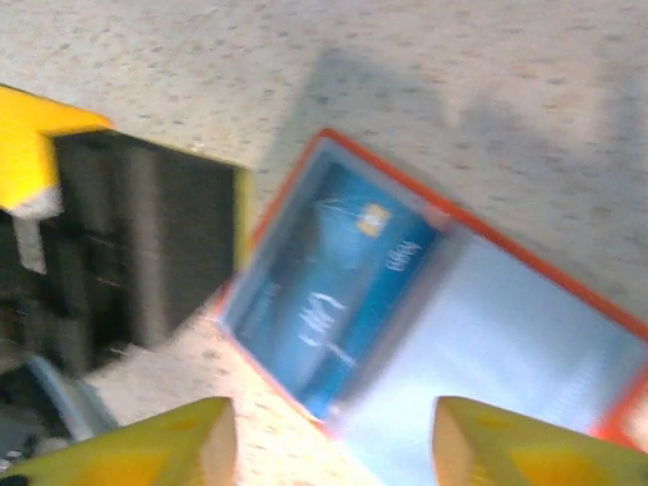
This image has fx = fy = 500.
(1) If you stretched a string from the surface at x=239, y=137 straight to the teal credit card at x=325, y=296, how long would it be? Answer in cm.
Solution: The distance is about 8.7 cm.
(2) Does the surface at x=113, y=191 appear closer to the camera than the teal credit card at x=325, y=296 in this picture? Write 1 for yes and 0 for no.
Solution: 1
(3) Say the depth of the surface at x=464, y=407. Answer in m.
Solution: It's 0.084 m away.
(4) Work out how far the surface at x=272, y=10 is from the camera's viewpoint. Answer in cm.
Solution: Roughly 22.6 cm from the viewpoint.
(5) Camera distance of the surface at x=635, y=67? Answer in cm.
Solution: About 15.7 cm from the camera.
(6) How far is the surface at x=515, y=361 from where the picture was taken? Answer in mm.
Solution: Roughly 159 mm.
